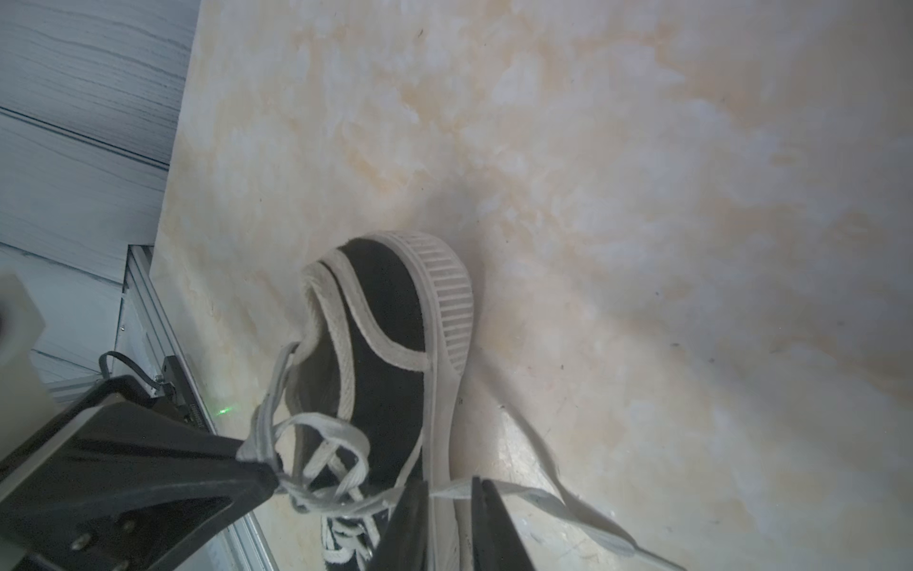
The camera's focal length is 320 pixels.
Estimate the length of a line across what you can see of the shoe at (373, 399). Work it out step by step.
Physical span ~ 8.5 cm
Edge pixels: (276, 365), (450, 427)
Span in the image = sqrt((450 - 276)**2 + (427 - 365)**2) = 185 px
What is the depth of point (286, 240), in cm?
27.5
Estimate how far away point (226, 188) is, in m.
0.330
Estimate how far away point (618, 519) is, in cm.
14.4
